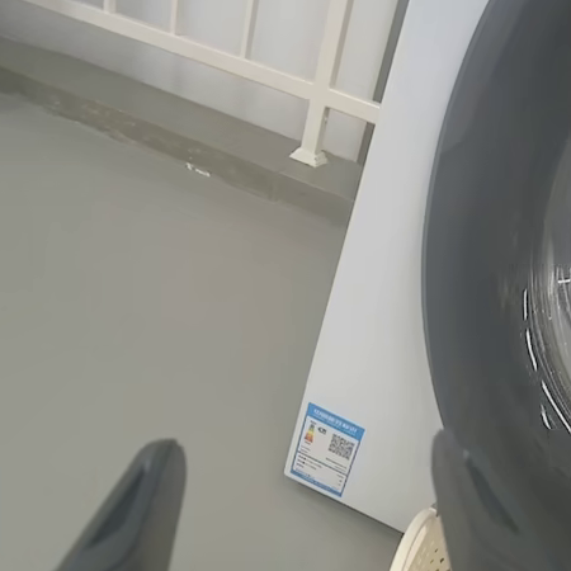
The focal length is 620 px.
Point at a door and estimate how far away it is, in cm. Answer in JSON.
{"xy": [503, 216], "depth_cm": 46.4}
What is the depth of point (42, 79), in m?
1.332
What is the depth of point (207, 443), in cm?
72.9
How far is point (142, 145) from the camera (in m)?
1.346
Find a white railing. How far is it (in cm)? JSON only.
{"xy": [175, 12], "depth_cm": 121.5}
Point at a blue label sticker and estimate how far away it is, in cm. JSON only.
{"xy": [326, 447], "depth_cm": 66.5}
